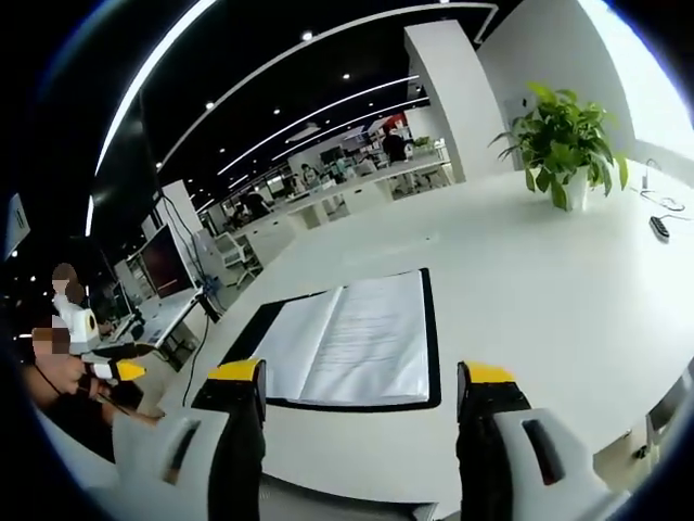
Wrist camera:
quick q: the surface at (441, 89) under 400 cm from the cam? Return a boolean. -> true
quick q: the surface at (227, 434) under 20 cm from the cam? Return a boolean. -> true
quick q: the surface at (287, 233) under 400 cm from the cam? Return a boolean. -> true
quick q: the surface at (504, 230) under 30 cm from the cam? Return a boolean. -> false
quick q: the surface at (479, 435) under 3 cm from the cam? Return a boolean. -> false
